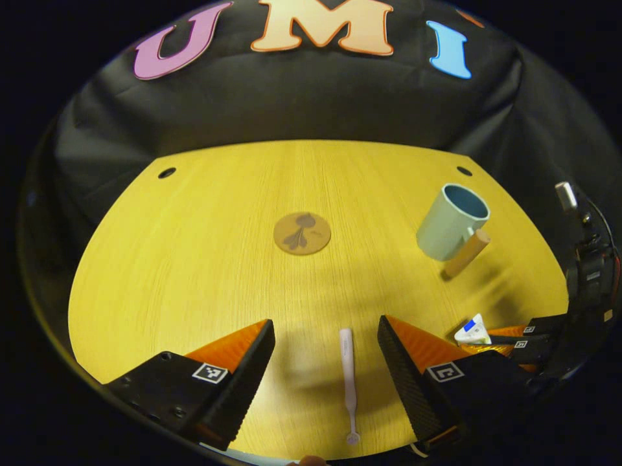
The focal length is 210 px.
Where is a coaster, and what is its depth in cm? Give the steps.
Location: (302, 228)
Opposite edges: (274, 233), (330, 233)
Apparent size = 330 - 274 = 56 px
Actual size ≈ 8.7 cm
Distance = focal length * actual size / apparent size = 210 * 8.7 / 56 = 32.6 cm
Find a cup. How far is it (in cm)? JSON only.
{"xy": [457, 215], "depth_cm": 23.2}
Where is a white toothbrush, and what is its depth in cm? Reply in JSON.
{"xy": [348, 358], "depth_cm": 19.1}
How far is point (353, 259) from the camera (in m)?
0.29
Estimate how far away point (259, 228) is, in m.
0.32
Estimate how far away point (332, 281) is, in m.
0.26
